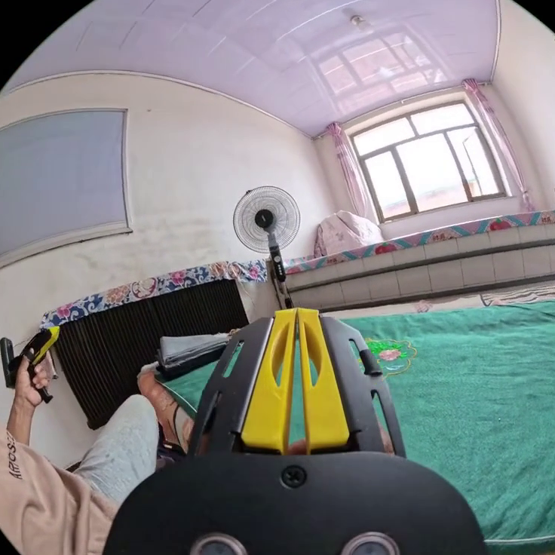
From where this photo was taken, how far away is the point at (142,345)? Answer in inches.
49.6in

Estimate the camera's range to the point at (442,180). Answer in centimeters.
287.0cm

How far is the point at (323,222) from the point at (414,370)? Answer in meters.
3.046m

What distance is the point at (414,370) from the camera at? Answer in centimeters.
45.7cm

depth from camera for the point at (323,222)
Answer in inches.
128.6in

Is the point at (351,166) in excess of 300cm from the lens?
yep

